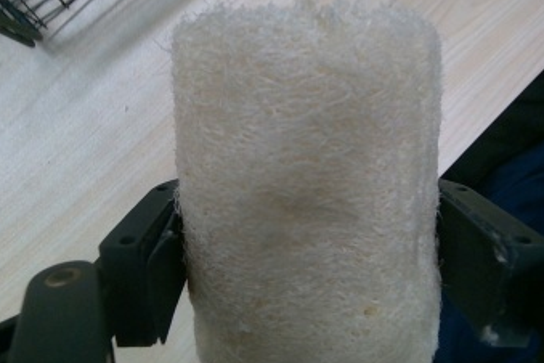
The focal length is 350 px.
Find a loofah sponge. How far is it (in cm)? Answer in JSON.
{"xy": [307, 195], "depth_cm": 6.7}
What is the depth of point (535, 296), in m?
0.067
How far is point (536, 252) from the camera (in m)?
0.065
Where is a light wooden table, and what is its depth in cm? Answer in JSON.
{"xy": [37, 137], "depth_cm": 16.3}
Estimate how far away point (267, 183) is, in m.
0.067
